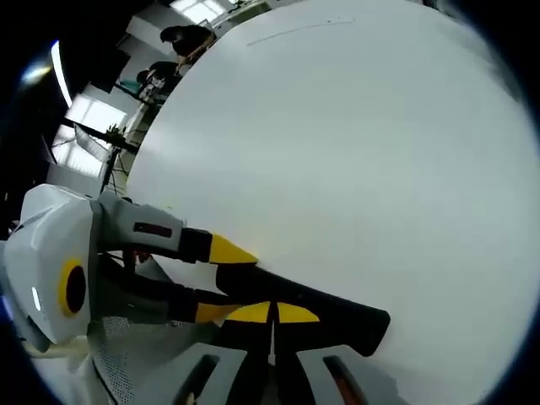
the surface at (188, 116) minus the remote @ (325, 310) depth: 22.1 cm
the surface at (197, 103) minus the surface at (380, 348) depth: 23.9 cm
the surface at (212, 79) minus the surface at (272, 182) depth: 16.3 cm
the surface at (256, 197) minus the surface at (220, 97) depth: -9.9 cm
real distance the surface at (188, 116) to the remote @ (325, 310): 42.7 cm
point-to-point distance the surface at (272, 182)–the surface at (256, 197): 2.1 cm
